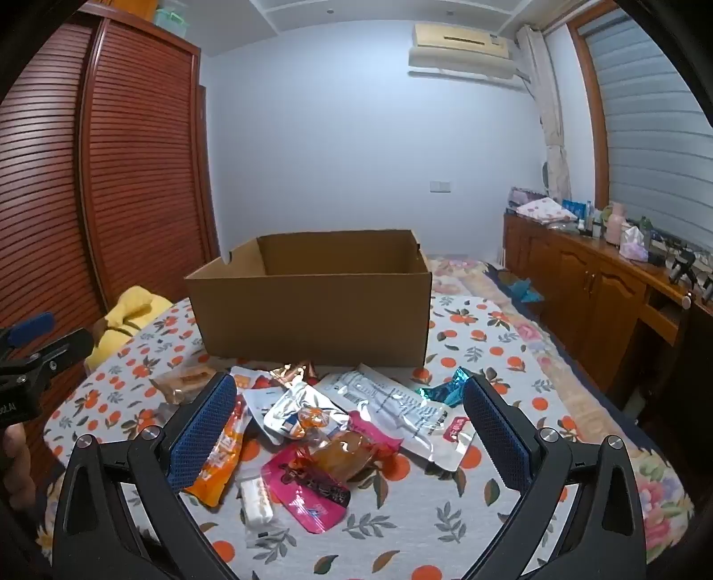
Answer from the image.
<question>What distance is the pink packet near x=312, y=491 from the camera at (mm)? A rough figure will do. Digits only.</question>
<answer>178</answer>
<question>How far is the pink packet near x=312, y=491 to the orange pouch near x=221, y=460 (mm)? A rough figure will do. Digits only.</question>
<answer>86</answer>
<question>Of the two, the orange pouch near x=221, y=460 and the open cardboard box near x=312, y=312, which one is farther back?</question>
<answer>open cardboard box</answer>
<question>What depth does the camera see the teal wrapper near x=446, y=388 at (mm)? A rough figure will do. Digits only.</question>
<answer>264</answer>
